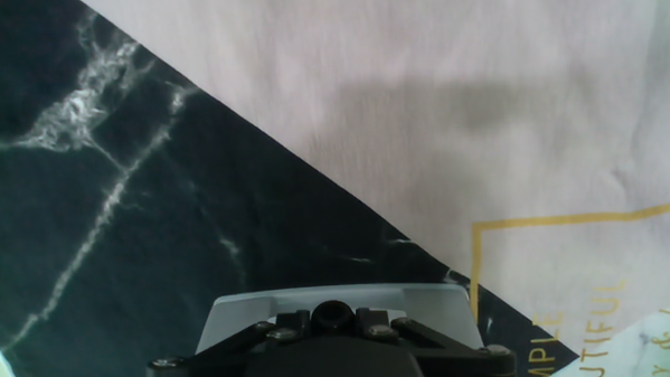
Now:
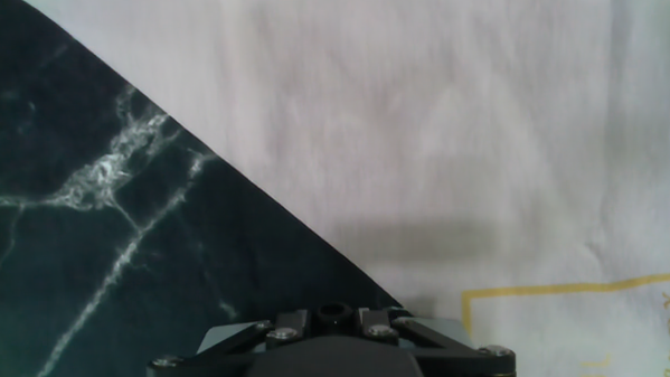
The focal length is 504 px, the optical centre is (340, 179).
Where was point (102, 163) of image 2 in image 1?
[72, 100]
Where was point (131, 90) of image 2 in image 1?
[92, 15]
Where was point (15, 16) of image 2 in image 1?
out of view
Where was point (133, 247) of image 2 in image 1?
[121, 188]
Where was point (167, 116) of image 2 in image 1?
[137, 45]
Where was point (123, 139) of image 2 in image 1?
[92, 72]
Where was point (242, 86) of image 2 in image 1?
[220, 6]
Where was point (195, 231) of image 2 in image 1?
[184, 169]
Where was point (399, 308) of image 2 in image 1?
[406, 240]
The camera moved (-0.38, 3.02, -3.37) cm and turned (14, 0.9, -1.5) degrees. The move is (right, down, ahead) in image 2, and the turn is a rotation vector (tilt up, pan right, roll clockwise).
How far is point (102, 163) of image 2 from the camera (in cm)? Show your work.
In image 1: (72, 100)
Lens distortion: small
Without the rotation = (72, 100) rotated by (-14, -0.9, 1.5) degrees = (65, 217)
Disparity in y = 217 − 163 = 54 px
Pixels from centre = 217 − 179 = 38 px
Depth = (focal length × move down − pixels from centre × move ahead) ÷ disparity = (504 × 3.02 − 38 × (-3.37)) ÷ 54 = (1522.08 − (-128.06)) ÷ 54 = 1650.14 ÷ 54 = 30.6 cm
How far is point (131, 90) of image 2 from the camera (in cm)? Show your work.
In image 1: (92, 15)
Lens distortion: small
Without the rotation = (92, 15) rotated by (-14, -0.9, 1.5) degrees = (97, 137)
Disparity in y = 137 − 90 = 47 px
Pixels from centre = 137 − 179 = -42 px
Depth = (focal length × move down − pixels from centre × move ahead) ÷ disparity = (504 × 3.02 − (-42) × (-3.37)) ÷ 47 = (1522.08 − 141.54) ÷ 47 = 1380.54 ÷ 47 = 29.4 cm
